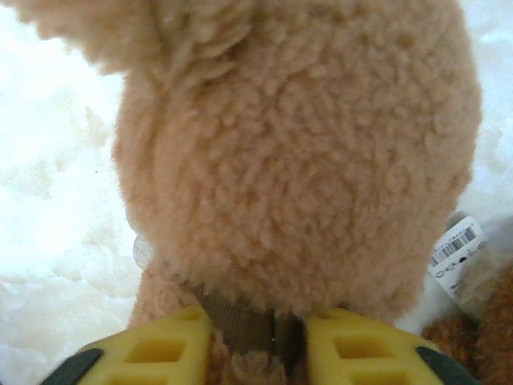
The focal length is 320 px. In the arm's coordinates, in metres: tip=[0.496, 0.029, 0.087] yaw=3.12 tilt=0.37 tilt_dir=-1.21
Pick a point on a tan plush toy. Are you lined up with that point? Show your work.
Tan plush toy: pixel (294, 148)
Spot straight below the gripper: (258, 315)
Error right in the image ~ 0.010 m
Error up in the image ~ 0.048 m
Image right, in the arm's axes = (cos(yaw), sin(yaw)) = (cos(3.12), sin(3.12)) = (-1.000, 0.022)
Image up, in the arm's axes = (-sin(yaw), cos(yaw)) = (-0.022, -1.000)
Move = error right * image right + error up * image up = 0.010 * (-1.000, 0.022) + 0.048 * (-0.022, -1.000) = (-0.011, -0.048) m
New position = tip + move = (0.496, 0.029) + (-0.011, -0.048) = (0.485, -0.019) m
Length of the move = sqrt((-0.011)**2 + (-0.048)**2) = 0.049 m
Lined up (within 0.02 m)? 0.049 >= 0.02, so no
